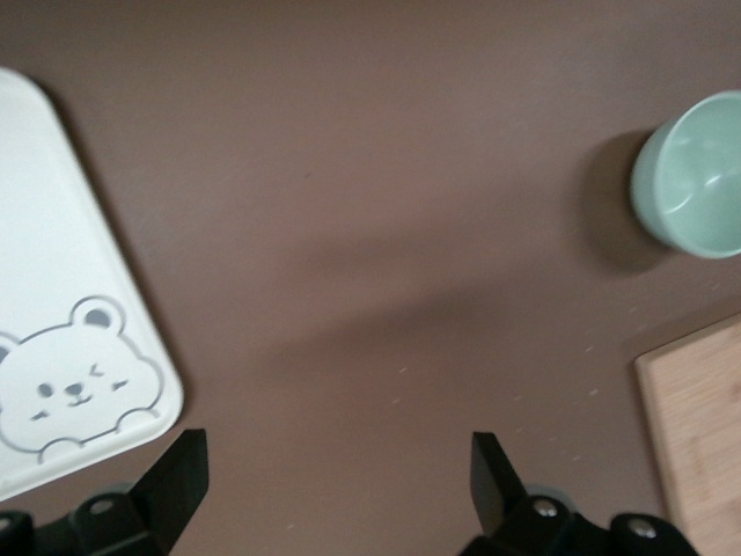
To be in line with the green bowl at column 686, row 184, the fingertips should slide 27 centimeters right.
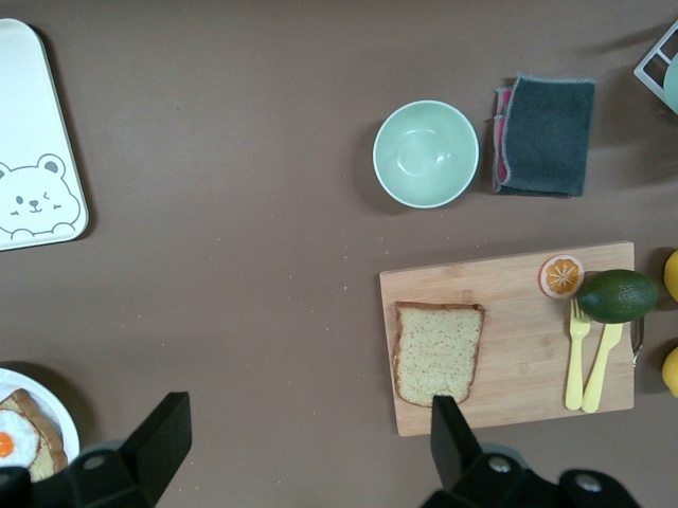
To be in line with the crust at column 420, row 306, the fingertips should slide 12 centimeters right.
